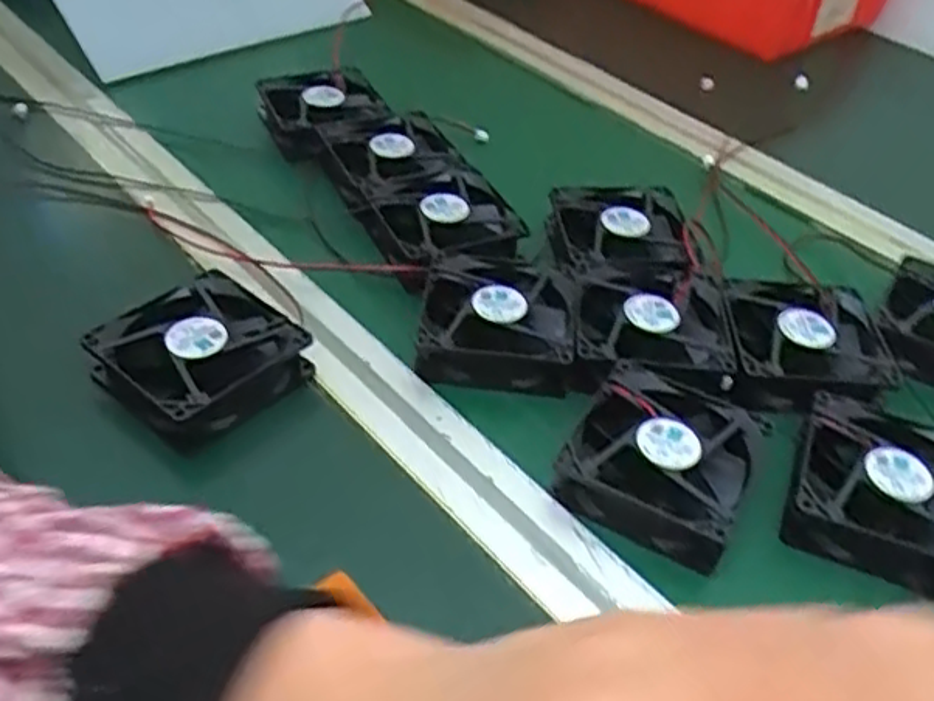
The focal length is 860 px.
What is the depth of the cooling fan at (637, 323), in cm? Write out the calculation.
Opposite edges: (575, 338), (732, 338)
Actual span ~ 8.4 cm
Span in the image = 732 - 575 = 157 px
Depth = focal length * actual span / span in the image = 860 * 8.4 / 157 = 46.0 cm
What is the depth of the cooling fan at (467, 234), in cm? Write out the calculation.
Opposite edges: (364, 228), (515, 211)
Actual span ~ 9.2 cm
Span in the image = sqrt((515 - 364)**2 + (228 - 211)**2) = 152 px
Depth = focal length * actual span / span in the image = 860 * 9.2 / 152 = 52.1 cm
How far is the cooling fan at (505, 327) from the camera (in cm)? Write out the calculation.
Opposite edges: (417, 333), (574, 333)
Actual span ~ 8.5 cm
Span in the image = 574 - 417 = 157 px
Depth = focal length * actual span / span in the image = 860 * 8.5 / 157 = 46.6 cm
